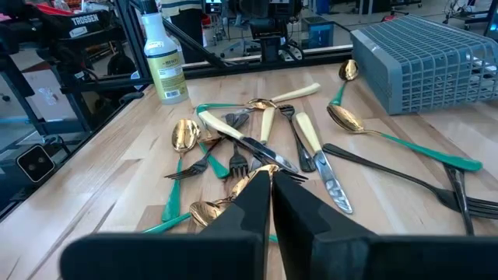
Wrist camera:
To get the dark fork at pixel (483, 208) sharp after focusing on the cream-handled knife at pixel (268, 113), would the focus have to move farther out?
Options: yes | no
no
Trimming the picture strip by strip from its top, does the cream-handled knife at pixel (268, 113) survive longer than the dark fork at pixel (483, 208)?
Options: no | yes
no
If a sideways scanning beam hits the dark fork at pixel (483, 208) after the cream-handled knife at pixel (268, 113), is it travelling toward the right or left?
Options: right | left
right
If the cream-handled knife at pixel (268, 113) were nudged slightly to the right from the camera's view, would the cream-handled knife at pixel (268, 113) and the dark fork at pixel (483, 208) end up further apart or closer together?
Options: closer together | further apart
closer together
